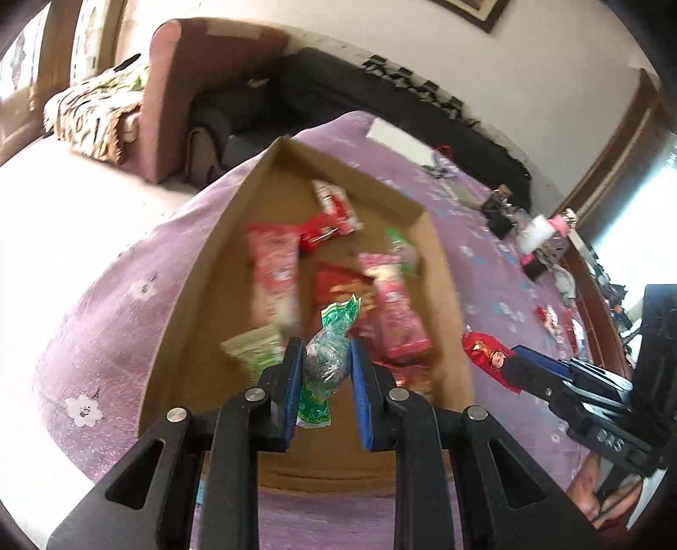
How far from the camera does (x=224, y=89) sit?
102.5cm

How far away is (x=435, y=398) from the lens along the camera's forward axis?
192mm

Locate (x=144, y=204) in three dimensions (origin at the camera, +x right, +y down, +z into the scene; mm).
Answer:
(-942, -377, 1074)

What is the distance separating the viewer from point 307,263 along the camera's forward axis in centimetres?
21.1

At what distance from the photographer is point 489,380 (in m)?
0.23

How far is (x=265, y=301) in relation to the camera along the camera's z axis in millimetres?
159

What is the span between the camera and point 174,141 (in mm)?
1047

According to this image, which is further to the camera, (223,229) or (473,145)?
(473,145)

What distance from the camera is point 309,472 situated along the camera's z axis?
4.81 inches

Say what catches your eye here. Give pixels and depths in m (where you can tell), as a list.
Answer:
- green-wrapped candy (328,353): 0.112 m
- shallow cardboard box (199,271): 0.141 m
- red candy packet (487,351): 0.152 m
- pink armchair (169,97): 0.809 m
- pink bottle (559,224)

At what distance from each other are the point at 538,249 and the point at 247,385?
2.063 ft

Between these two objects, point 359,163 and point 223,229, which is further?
point 359,163

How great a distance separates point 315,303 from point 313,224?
0.07m

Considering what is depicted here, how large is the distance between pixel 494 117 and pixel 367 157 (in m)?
1.59

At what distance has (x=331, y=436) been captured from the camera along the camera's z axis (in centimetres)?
14.1

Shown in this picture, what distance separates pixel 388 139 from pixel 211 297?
0.58 meters

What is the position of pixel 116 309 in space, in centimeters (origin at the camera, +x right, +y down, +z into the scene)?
(-13.6, 2.1, 12.8)

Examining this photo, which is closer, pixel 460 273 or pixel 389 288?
pixel 389 288
